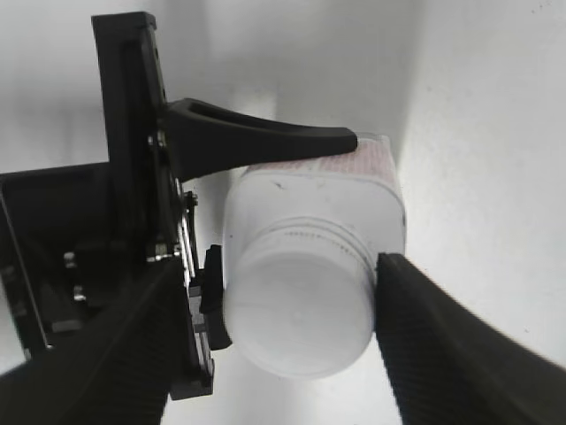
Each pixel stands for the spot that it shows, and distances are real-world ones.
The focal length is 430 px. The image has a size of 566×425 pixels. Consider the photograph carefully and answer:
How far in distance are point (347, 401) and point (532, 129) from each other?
192 mm

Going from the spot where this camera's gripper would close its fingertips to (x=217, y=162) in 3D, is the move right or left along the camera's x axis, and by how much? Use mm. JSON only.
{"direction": "left", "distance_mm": 22}

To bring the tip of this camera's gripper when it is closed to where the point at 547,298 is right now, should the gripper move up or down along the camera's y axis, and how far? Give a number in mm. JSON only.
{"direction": "down", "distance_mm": 28}

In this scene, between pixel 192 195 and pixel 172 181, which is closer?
pixel 172 181

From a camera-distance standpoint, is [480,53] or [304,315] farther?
[480,53]

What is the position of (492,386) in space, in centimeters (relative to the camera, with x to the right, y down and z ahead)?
(3.0, 2.7, 6.3)

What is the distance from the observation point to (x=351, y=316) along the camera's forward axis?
10.6cm

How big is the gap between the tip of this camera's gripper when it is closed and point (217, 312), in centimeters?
5.4

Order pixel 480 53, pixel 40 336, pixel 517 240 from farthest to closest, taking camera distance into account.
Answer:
pixel 517 240, pixel 480 53, pixel 40 336

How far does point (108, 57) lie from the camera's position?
0.483ft

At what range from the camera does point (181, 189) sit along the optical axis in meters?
0.17

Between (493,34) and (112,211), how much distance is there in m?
0.17

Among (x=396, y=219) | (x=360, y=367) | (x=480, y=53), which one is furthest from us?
(x=360, y=367)

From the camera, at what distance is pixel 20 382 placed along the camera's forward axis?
0.216ft

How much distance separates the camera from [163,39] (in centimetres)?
22.1

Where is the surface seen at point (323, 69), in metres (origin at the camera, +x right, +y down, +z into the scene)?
(0.018, -0.061, 0.211)

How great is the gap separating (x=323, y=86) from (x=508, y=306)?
0.15 meters

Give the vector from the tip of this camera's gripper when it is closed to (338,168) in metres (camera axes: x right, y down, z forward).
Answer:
(0.018, -0.034, 0.016)

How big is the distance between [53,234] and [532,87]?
203mm

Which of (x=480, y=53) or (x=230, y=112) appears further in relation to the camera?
(x=480, y=53)

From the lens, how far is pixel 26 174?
0.14 metres

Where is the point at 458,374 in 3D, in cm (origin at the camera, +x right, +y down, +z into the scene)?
(2.8, 2.9, 7.0)

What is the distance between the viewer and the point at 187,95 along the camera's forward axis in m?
0.23

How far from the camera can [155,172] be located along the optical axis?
0.15 meters

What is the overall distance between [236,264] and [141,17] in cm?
9.3

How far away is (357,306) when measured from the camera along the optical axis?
0.10 meters
